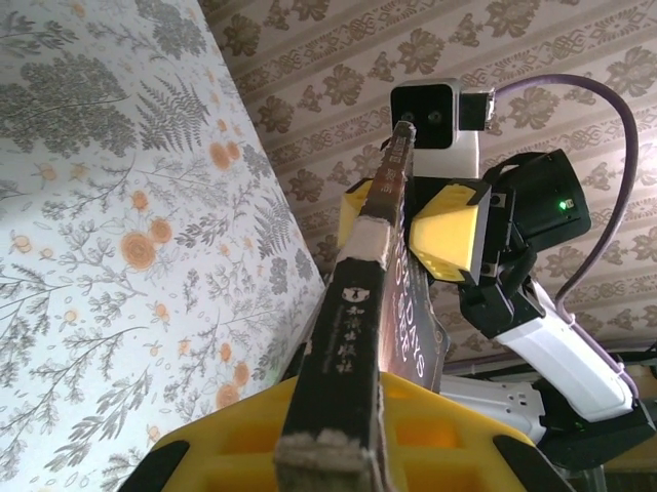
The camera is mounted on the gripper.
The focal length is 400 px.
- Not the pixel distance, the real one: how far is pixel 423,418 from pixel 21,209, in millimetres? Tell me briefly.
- A string stretched from pixel 423,418 to pixel 21,209 would measure 363 mm.
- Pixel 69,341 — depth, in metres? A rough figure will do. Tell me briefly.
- Pixel 69,341 lies at roughly 0.32 m from the camera.
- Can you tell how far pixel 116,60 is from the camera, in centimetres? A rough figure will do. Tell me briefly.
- Relative to the camera, pixel 116,60 sits at a depth of 44 cm.
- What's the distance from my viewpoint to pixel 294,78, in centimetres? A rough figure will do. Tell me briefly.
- Along the camera's viewing axis, pixel 294,78 is 69 cm out.
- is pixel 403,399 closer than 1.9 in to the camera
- no
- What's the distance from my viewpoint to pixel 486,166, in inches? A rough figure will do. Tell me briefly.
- The distance from the camera to pixel 486,166 is 27 in.
